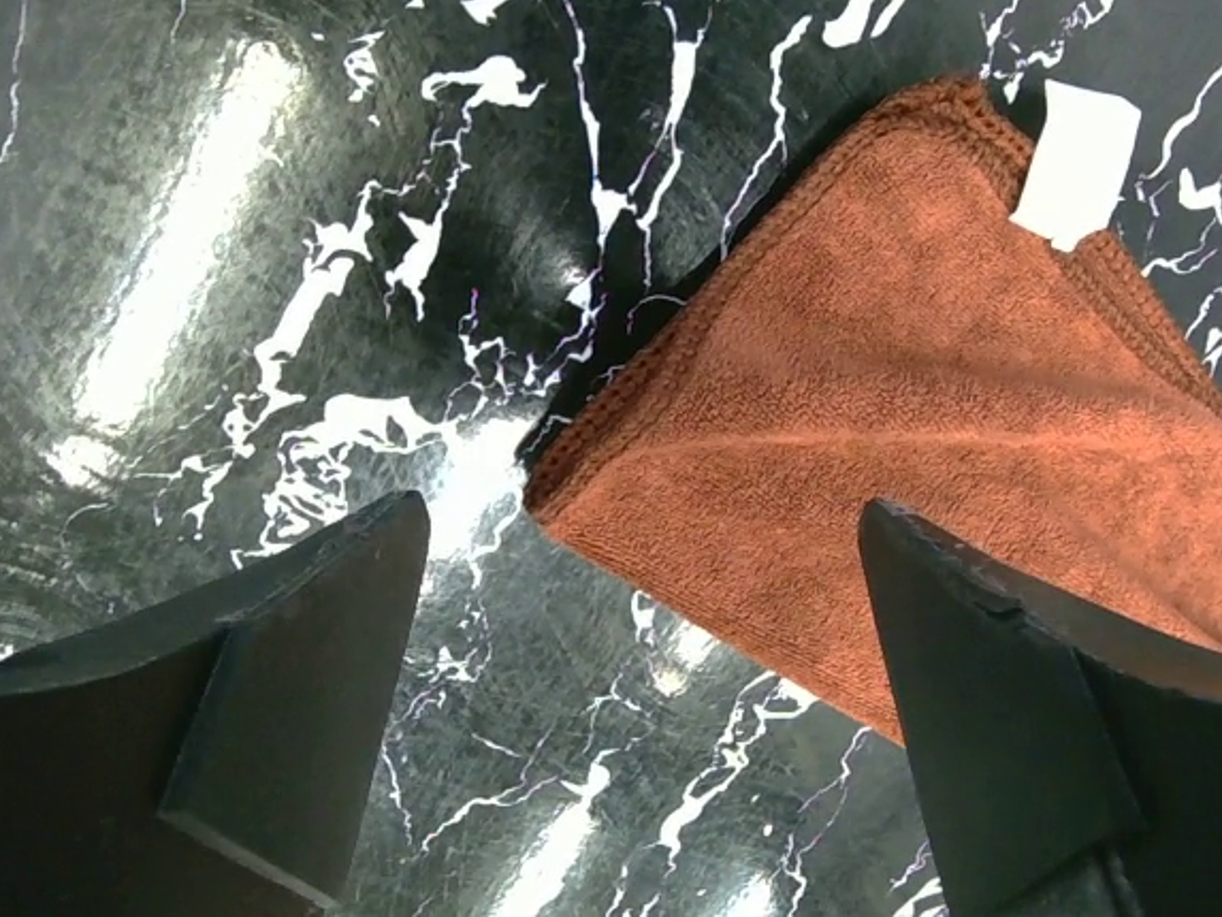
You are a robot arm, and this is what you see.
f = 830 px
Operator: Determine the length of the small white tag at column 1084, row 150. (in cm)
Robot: 3.6
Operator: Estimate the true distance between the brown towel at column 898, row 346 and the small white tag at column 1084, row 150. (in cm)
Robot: 6.2
